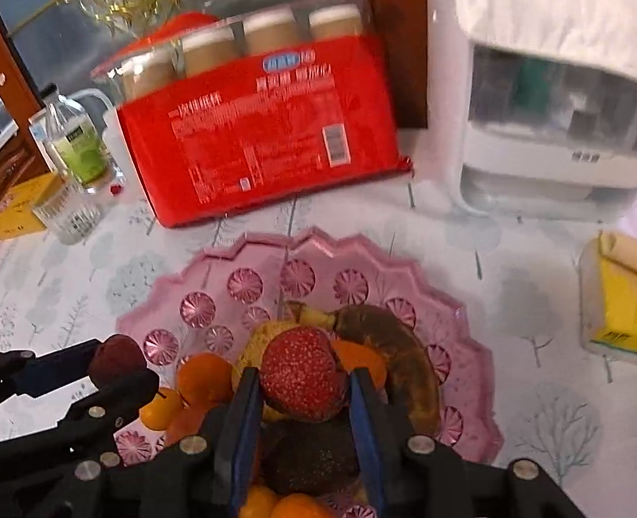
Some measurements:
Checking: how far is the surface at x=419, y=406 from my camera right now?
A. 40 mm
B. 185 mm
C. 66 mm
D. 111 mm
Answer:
B.
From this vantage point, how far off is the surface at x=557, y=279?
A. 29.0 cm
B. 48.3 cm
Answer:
A.
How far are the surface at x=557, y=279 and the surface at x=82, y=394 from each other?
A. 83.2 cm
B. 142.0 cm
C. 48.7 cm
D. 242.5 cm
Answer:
C.
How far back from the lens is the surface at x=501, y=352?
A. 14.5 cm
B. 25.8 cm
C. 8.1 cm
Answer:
B.
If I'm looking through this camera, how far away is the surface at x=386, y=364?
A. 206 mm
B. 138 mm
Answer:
A.
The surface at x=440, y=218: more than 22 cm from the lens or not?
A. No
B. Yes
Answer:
B.
